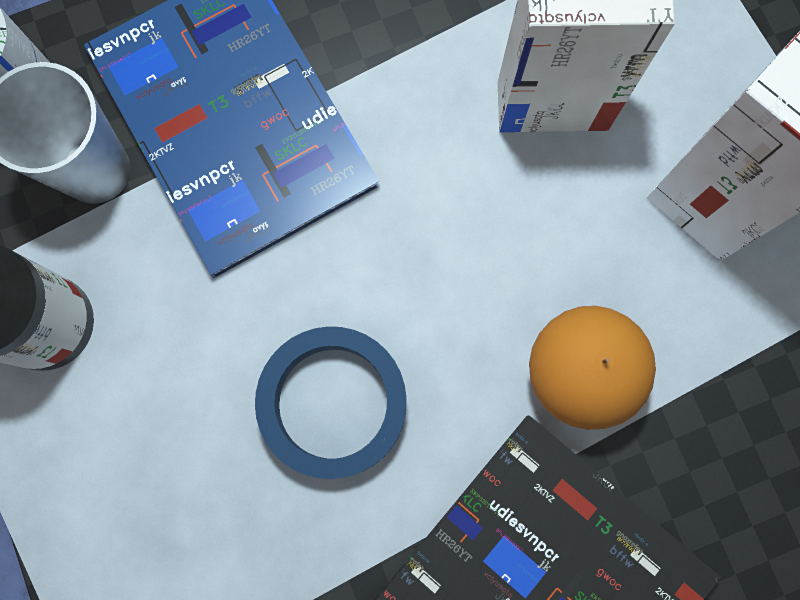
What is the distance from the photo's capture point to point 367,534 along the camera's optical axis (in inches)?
24.02

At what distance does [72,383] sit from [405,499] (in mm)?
248

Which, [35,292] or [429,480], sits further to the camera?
[429,480]

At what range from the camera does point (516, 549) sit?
59.4 centimetres

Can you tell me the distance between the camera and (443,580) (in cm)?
59.1

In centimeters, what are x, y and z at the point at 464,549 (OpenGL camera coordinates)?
(4.3, -16.6, -59.4)

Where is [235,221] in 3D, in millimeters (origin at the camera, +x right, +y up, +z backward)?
(-117, 56, -636)

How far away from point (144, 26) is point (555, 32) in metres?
0.32

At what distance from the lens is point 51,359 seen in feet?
1.98

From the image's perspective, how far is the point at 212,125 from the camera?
64.8 cm

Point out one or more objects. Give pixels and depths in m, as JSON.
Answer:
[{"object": "box", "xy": [577, 61], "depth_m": 0.540}]

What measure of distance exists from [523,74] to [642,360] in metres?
0.19

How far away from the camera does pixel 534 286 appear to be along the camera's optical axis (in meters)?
0.64

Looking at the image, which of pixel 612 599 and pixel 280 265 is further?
pixel 280 265

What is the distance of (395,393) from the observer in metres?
0.60

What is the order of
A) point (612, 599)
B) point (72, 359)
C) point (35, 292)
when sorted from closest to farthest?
point (35, 292) < point (612, 599) < point (72, 359)

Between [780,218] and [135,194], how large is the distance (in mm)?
438

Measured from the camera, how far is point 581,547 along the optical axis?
0.59 metres
